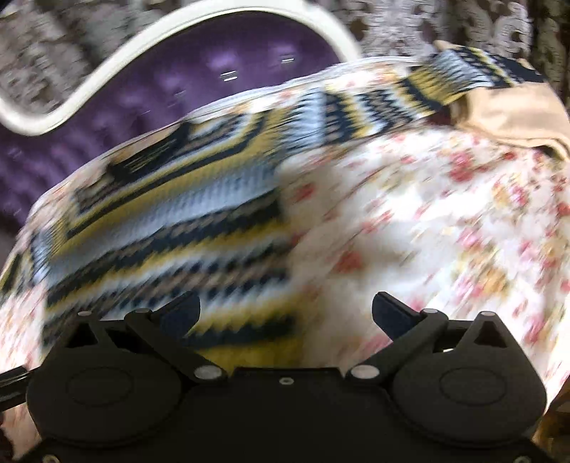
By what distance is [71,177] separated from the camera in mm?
467

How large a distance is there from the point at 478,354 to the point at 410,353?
20 millimetres

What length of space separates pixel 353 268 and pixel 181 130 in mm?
364

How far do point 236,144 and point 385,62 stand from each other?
1.026ft

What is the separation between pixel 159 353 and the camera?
0.061 metres

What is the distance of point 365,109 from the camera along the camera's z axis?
1.016 ft

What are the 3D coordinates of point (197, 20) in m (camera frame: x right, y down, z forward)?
(-0.159, -0.372, 0.329)

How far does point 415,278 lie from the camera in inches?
7.13

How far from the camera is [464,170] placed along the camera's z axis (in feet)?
0.724

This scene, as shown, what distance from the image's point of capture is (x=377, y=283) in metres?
0.186

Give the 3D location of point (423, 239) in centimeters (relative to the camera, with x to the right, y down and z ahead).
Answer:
(10.9, 0.4, 19.6)

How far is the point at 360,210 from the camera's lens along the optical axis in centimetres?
22.3

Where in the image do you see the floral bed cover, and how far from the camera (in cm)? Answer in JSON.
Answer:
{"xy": [445, 232], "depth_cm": 19.4}

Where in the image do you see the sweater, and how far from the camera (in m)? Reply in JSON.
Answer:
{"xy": [171, 228], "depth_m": 0.261}

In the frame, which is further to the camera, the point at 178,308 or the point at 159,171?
the point at 159,171

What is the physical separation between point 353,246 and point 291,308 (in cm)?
6.9

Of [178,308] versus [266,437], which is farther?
[178,308]

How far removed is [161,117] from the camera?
17.22 inches
